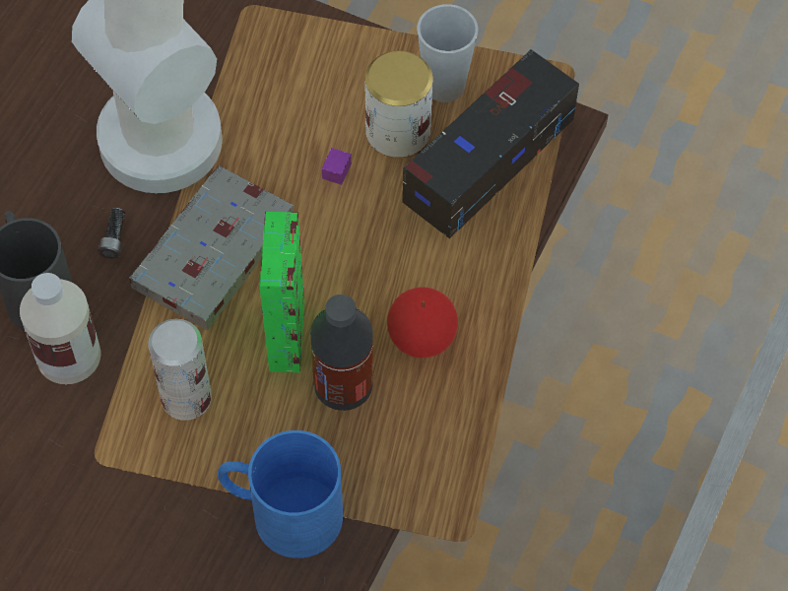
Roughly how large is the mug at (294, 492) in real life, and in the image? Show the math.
True span ≈ 9.8 cm
Endpoints: (255, 519), (339, 463)
Span in pixels = √((339 − 255)² + (519 − 463)²) = 101 px
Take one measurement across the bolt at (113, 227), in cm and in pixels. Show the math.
True span ≈ 5.6 cm
Endpoints: (107, 257), (118, 208)
Span in pixels = √((118 − 107)² + (257 − 208)²) = 50 px
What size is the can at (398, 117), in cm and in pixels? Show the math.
True span ≈ 12.4 cm
Endpoints: (398, 50), (398, 157)
Span in pixels = 157 − 50 = 107 px
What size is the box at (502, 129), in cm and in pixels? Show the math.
True span ≈ 22.7 cm
Endpoints: (417, 212), (562, 72)
Span in pixels = √((562 − 417)² + (212 − 72)²) = 202 px
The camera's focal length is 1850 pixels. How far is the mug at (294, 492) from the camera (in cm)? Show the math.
Distance from the camera = focal length × true span / span in pixels = 1850 × 9.8 / 101 = 179.5 cm
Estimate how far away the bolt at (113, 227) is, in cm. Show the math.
Distance from the camera = focal length × true span / span in pixels = 1850 × 5.6 / 50 = 207.2 cm
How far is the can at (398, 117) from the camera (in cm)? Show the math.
Distance from the camera = focal length × true span / span in pixels = 1850 × 12.4 / 107 = 214.4 cm
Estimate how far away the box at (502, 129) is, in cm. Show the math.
Distance from the camera = focal length × true span / span in pixels = 1850 × 22.7 / 202 = 207.9 cm
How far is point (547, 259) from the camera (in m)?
2.821
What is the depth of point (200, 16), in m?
2.196
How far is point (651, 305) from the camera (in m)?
2.784
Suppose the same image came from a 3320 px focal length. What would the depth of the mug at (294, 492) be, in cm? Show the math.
Distance from the camera = focal length × true span / span in pixels = 3320 × 9.8 / 101 = 322.1 cm
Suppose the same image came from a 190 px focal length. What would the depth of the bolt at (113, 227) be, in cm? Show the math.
Distance from the camera = focal length × true span / span in pixels = 190 × 5.6 / 50 = 21.3 cm
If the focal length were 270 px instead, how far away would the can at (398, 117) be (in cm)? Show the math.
Distance from the camera = focal length × true span / span in pixels = 270 × 12.4 / 107 = 31.3 cm
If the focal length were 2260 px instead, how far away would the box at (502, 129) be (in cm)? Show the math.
Distance from the camera = focal length × true span / span in pixels = 2260 × 22.7 / 202 = 254.0 cm
